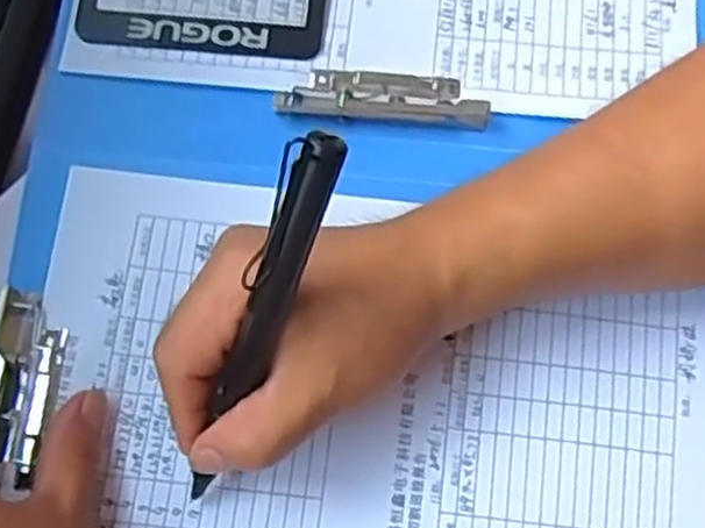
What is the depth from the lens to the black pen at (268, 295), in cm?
29.9
